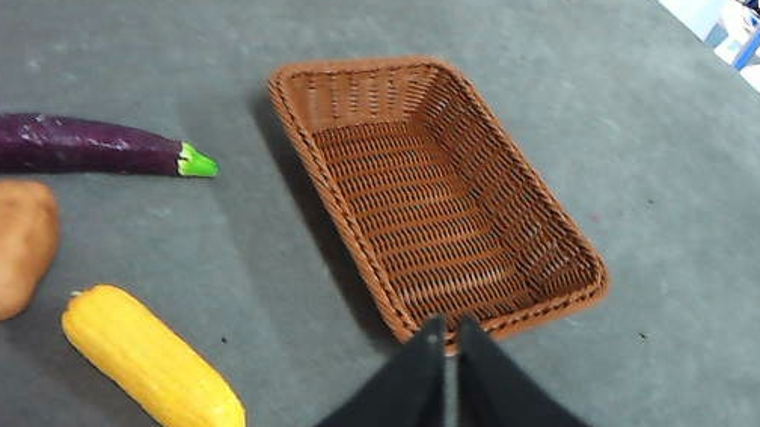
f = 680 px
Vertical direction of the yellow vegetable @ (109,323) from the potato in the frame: down
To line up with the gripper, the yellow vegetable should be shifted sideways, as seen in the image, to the right.
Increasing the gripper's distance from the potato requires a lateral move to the right.
